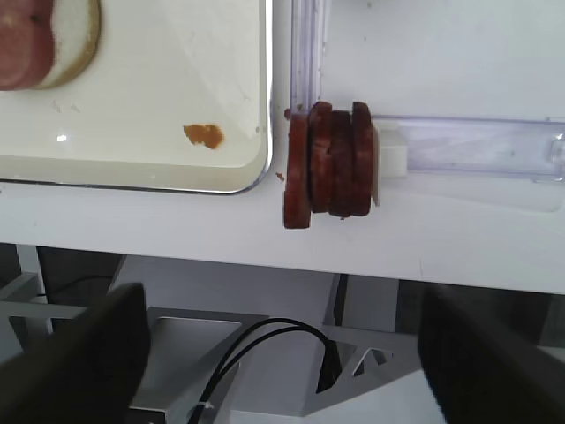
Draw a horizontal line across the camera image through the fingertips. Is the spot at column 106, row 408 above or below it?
The spot at column 106, row 408 appears below the fingertips in the camera image.
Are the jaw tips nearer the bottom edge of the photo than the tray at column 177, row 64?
Yes.
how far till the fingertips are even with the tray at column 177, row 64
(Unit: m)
0.174 m.
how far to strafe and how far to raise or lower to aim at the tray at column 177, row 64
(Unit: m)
Go 0.063 m left and 0.054 m up.
